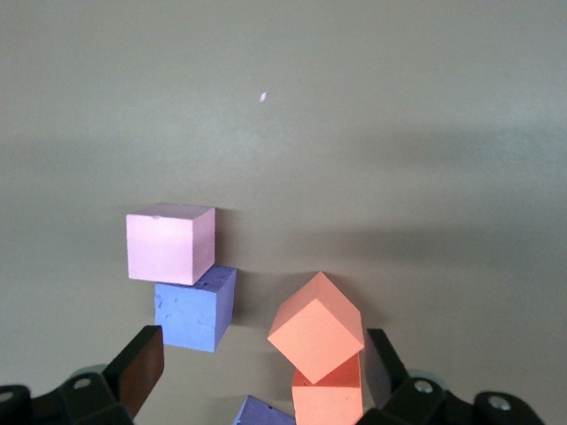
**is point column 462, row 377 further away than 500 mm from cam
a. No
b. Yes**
a. No

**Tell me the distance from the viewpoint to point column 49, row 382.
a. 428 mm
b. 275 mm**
a. 428 mm

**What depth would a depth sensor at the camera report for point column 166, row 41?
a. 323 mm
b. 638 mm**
a. 323 mm

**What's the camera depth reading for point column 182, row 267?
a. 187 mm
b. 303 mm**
b. 303 mm

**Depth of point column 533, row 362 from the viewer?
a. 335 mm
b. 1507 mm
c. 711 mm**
a. 335 mm

